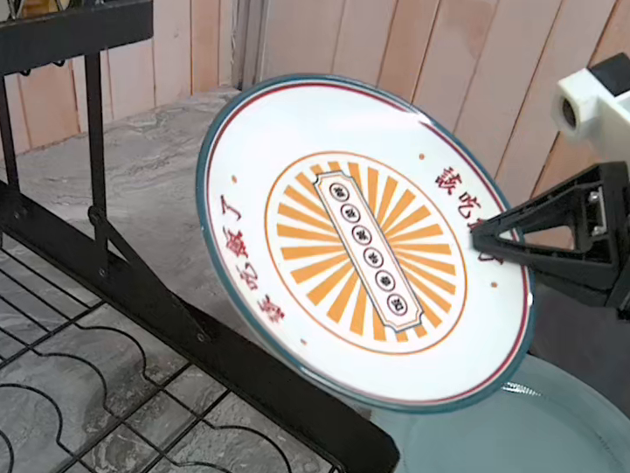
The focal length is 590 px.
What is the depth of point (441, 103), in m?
0.756
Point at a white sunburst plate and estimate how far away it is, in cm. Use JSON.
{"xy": [346, 195], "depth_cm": 34.0}
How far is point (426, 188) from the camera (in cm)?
36.6
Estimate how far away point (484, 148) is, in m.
0.748
